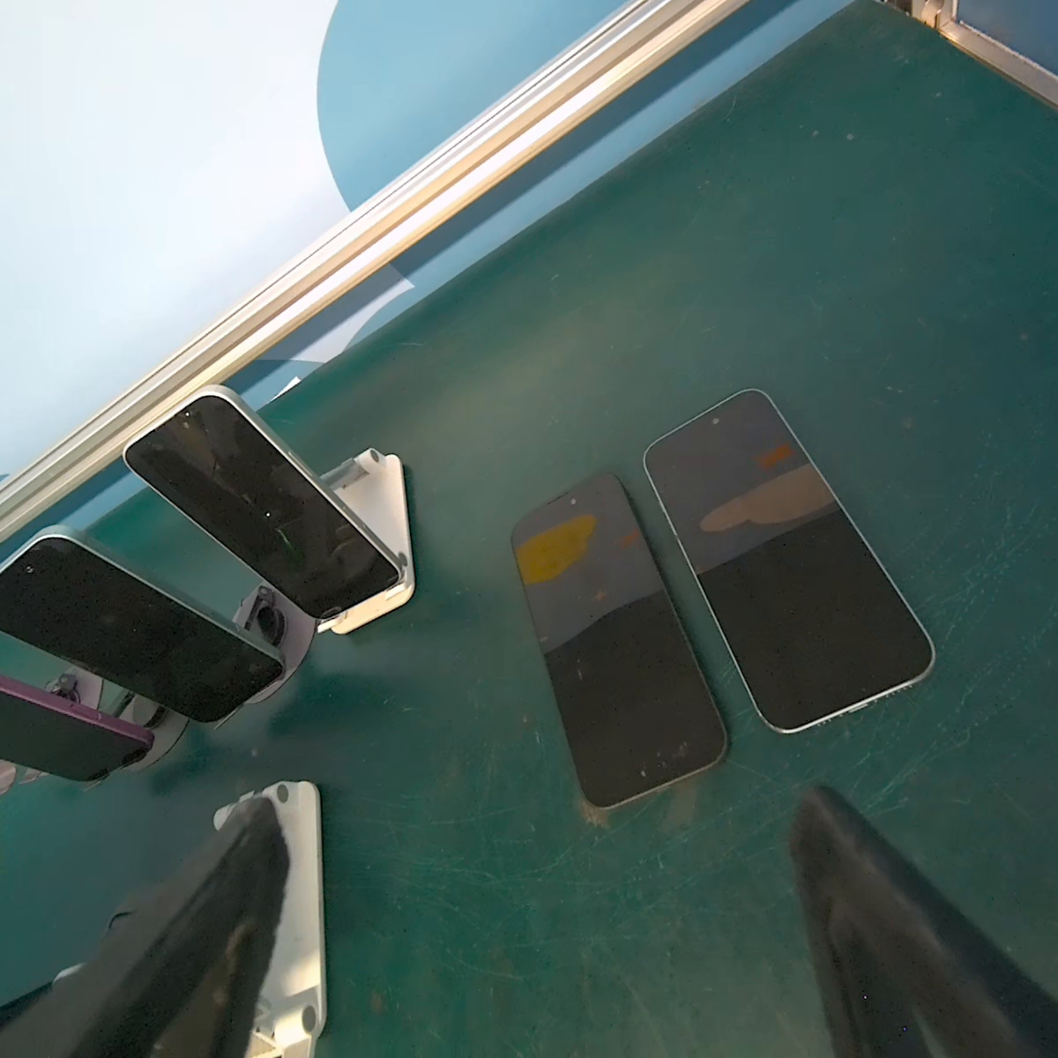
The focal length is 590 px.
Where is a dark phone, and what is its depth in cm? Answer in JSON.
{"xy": [66, 600], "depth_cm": 30.0}
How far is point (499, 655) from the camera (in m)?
0.32
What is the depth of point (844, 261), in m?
0.32
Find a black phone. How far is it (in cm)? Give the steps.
Pixel: (642, 721)
Opposite edges: (546, 504), (664, 785)
Span in pixels = sqrt((664 - 546)**2 + (785 - 504)**2) = 305 px
Real span ~ 14.6 cm
Depth = focal length * real span / span in pixels = 590 * 14.6 / 305 = 28.2 cm
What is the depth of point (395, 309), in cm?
52.1
